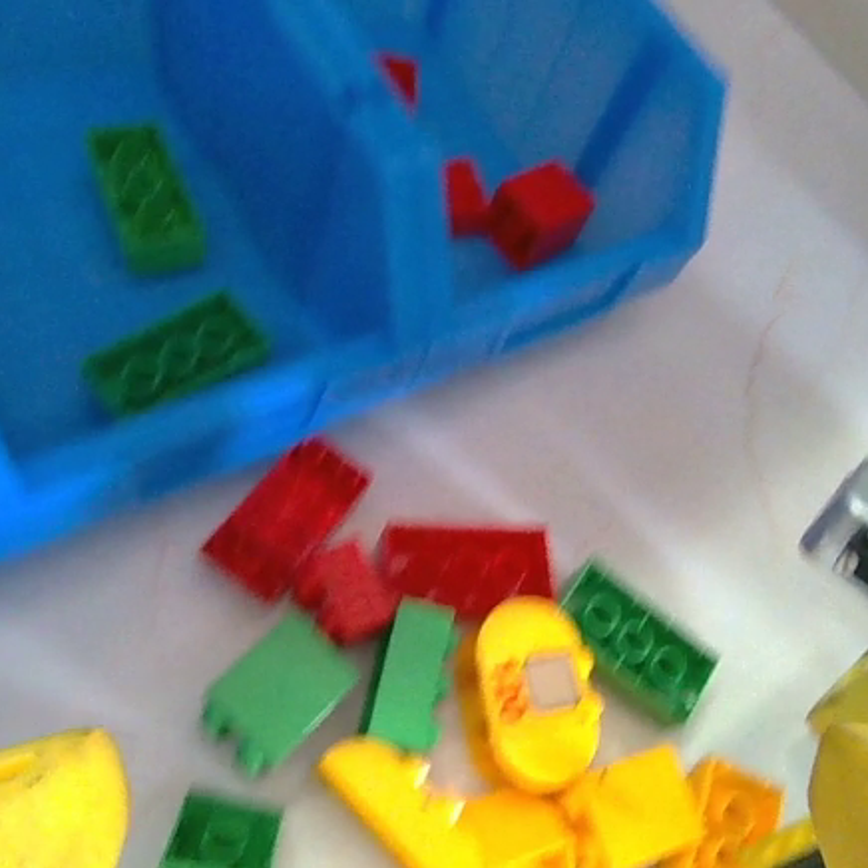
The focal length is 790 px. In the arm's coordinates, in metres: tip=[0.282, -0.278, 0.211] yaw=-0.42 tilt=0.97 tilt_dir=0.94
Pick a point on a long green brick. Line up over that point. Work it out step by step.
Long green brick: at (411, 681)
Spot straight below the gripper: (300, 850)
Error right in the image ≈ 0.028 m
Error up in the image ≈ 0.050 m
Image right, in the arm's axes = (cos(yaw), sin(yaw)) = (cos(-0.42), sin(-0.42)) = (0.913, -0.408)
Image up, in the arm's axes = (-sin(yaw), cos(yaw)) = (0.408, 0.913)
Move = error right × image right + error up × image up = 0.028 × (0.913, -0.408) + 0.050 × (0.408, 0.913) = (0.046, 0.034) m
New position = tip + move = (0.282, -0.278) + (0.046, 0.034) = (0.328, -0.244) m
Length of the move = √(0.046² + 0.034²) = 0.057 m
Lined up to begin with (within 0.02 m)? 0.057 ≥ 0.02, so no
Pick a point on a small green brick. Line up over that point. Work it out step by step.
Small green brick: at (146, 198)
Spot straight below the gripper: (300, 850)
Error right in the image ≈ -0.086 m
Error up in the image ≈ 0.239 m
Image right, in the arm's axes = (cos(yaw), sin(yaw)) = (cos(-0.42), sin(-0.42)) = (0.913, -0.408)
Image up, in the arm's axes = (-sin(yaw), cos(yaw)) = (0.408, 0.913)
Move = error right × image right + error up × image up = -0.086 × (0.913, -0.408) + 0.239 × (0.408, 0.913) = (0.019, 0.253) m
New position = tip + move = (0.282, -0.278) + (0.019, 0.253) = (0.301, -0.025) m
Length of the move = √(0.019² + 0.253²) = 0.254 m
Lined up to begin with (within 0.02 m)? 0.254 ≥ 0.02, so no
